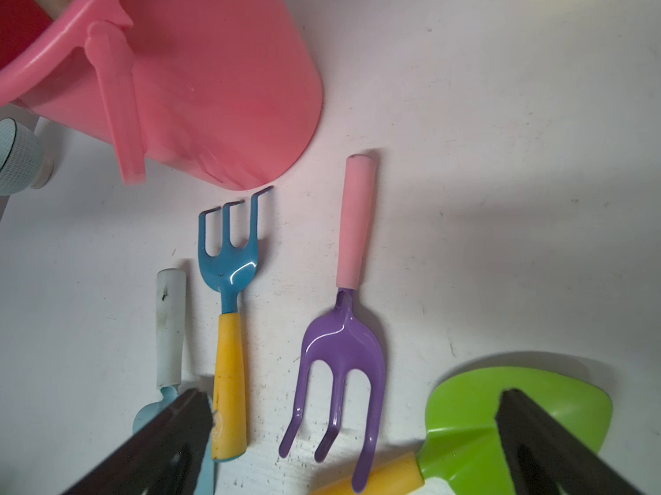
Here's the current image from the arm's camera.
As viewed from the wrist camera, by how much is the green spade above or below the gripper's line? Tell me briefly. I'd say 10.7 centimetres down.
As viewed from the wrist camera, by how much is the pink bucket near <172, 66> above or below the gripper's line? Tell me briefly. I'd say 9.2 centimetres up.
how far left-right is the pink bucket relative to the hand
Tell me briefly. Should be 10.1 centimetres to the left.
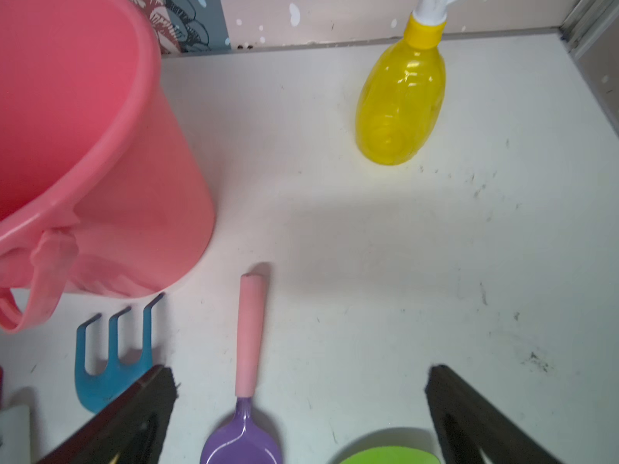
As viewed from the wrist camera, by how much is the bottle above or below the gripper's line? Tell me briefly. I'd say 8.2 centimetres up.
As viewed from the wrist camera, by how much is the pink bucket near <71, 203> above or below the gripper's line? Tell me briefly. I'd say 4.4 centimetres up.
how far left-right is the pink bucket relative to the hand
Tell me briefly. Should be 10.7 centimetres to the left.
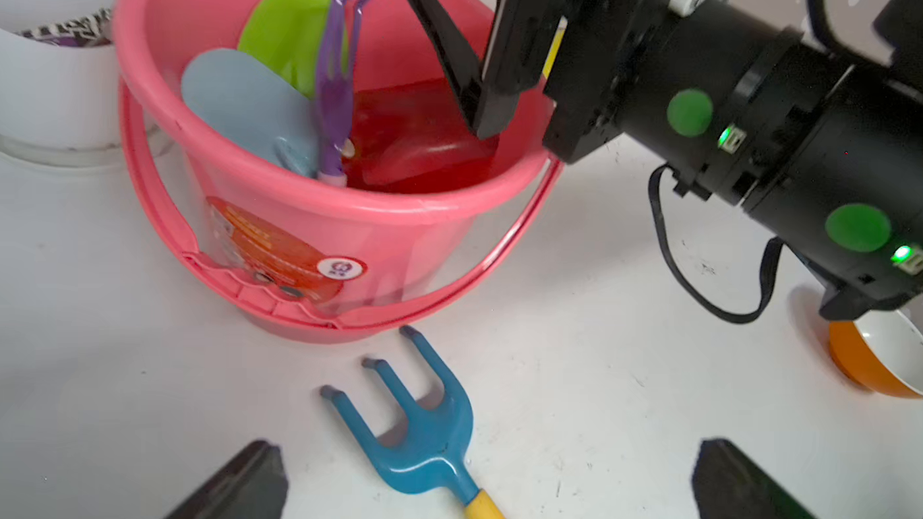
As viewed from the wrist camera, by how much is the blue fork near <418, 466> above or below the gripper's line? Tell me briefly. I'd say 16.2 centimetres down.
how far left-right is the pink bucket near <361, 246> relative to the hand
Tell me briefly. Should be 5.9 centimetres to the left.
